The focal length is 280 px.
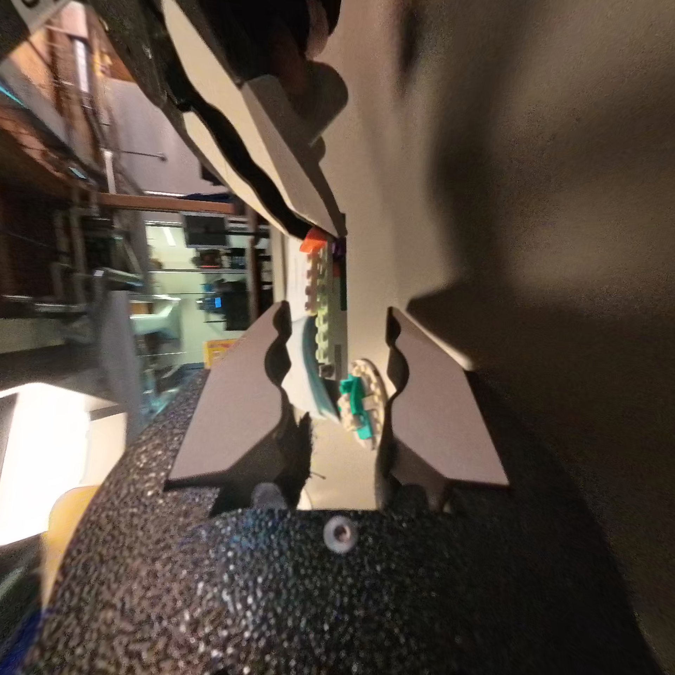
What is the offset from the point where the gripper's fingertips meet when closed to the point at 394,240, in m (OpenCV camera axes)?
(0.031, -0.038, 0.004)

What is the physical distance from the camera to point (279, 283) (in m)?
0.562

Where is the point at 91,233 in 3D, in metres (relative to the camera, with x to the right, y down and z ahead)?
(-3.737, -1.578, 4.303)

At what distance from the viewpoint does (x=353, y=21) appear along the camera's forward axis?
0.186 m

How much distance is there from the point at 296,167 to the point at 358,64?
12.9cm

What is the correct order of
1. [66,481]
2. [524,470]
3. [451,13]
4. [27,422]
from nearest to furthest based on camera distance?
[524,470], [451,13], [27,422], [66,481]

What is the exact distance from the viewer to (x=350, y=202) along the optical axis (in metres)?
0.210

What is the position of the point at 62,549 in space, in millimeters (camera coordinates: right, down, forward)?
(-404, 312, 417)

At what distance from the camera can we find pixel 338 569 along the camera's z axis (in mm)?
45

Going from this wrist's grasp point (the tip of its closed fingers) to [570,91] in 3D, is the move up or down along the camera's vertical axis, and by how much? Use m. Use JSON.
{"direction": "up", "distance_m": 0.048}

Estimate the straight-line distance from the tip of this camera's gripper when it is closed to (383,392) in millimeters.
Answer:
63

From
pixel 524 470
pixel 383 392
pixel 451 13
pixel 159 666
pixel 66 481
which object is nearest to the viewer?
pixel 159 666

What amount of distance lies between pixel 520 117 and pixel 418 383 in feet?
0.281

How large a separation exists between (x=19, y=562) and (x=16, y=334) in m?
2.007

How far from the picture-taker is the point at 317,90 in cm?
12.7

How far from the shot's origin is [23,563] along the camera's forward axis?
2.399m

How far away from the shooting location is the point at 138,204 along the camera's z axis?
4.312m

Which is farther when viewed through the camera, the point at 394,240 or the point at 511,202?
the point at 394,240

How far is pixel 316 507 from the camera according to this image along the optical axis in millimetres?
394

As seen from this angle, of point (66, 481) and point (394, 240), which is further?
point (66, 481)

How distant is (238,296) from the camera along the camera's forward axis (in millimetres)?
3203

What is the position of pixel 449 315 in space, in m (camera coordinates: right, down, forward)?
(0.047, -0.009, 0.120)

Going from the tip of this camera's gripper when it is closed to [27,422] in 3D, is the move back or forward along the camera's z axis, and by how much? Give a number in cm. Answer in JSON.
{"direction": "forward", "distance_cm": 27.4}

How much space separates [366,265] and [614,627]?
0.176m

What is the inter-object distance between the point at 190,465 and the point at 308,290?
0.092 meters

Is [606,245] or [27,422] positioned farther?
[27,422]

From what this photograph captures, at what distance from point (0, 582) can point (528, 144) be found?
13.592 feet
